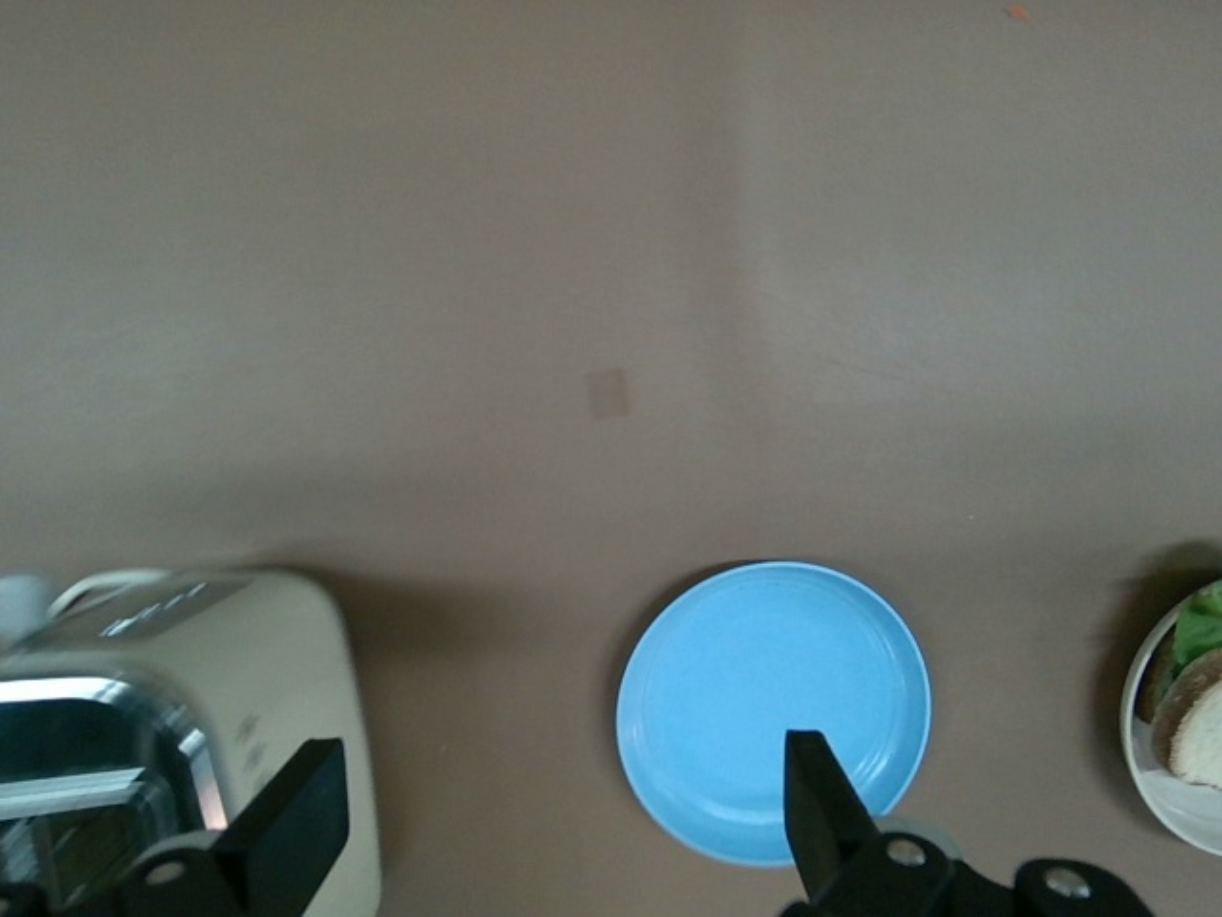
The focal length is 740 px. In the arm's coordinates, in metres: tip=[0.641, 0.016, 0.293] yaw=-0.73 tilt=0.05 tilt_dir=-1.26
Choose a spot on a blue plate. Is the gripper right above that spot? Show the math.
Blue plate: at (774, 648)
Spot straight below the gripper: (581, 512)
Offset right in the image ≈ 0.121 m
Offset up in the image ≈ -0.090 m
Image right, in the arm's axes = (cos(yaw), sin(yaw)) = (cos(-0.73), sin(-0.73)) = (0.745, -0.667)
Image up, in the arm's axes = (-sin(yaw), cos(yaw)) = (0.667, 0.745)
Move = offset right * image right + offset up * image up = 0.121 * (0.745, -0.667) + (-0.090) * (0.667, 0.745) = (0.030, -0.148) m
Goal = tip + move = (0.641, 0.016) + (0.030, -0.148) = (0.671, -0.132) m
Distance to move = sqrt(0.030^2 + (-0.148)^2) = 0.151 m
Lined up (within 0.02 m)? 0.151 >= 0.02, so no
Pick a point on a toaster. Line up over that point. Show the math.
Toaster: at (172, 688)
Spot straight below the gripper: (581, 512)
Offset right in the image ≈ -0.161 m
Offset up in the image ≈ -0.036 m
Image right, in the arm's axes = (cos(yaw), sin(yaw)) = (cos(-0.73), sin(-0.73)) = (0.745, -0.667)
Image up, in the arm's axes = (-sin(yaw), cos(yaw)) = (0.667, 0.745)
Move = offset right * image right + offset up * image up = -0.161 * (0.745, -0.667) + (-0.036) * (0.667, 0.745) = (-0.144, 0.081) m
Goal = tip + move = (0.641, 0.016) + (-0.144, 0.081) = (0.497, 0.097) m
Distance to move = sqrt((-0.144)^2 + 0.081^2) = 0.165 m
Lined up to begin with (within 0.02 m)? 0.165 >= 0.02, so no
